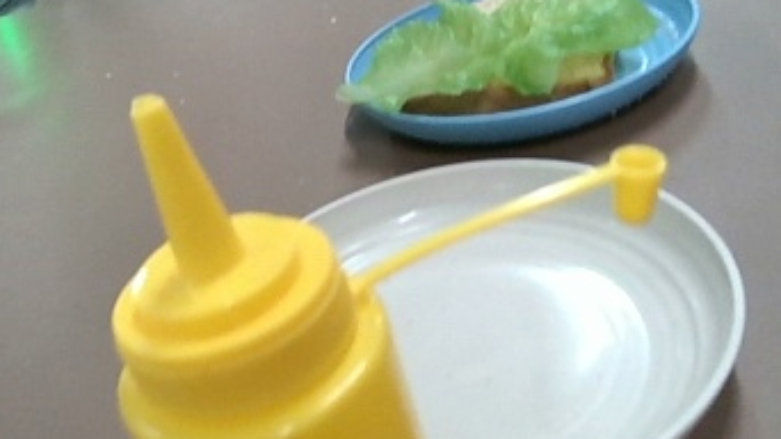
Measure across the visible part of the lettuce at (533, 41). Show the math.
Real span ≈ 15.1 cm
Opposite edges: (374, 60), (655, 28)
Span in pixels = √((655 − 374)² + (60 − 28)²) = 283 px
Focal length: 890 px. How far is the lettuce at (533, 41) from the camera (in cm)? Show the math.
Distance from the camera = focal length × real span ÷ span in pixels = 890 × 15.1 ÷ 283 = 47.5 cm
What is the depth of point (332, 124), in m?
0.541
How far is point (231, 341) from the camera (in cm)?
12.9
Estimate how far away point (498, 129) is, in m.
0.439
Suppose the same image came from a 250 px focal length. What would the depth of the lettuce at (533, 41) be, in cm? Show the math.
Distance from the camera = focal length × real span ÷ span in pixels = 250 × 15.1 ÷ 283 = 13.3 cm
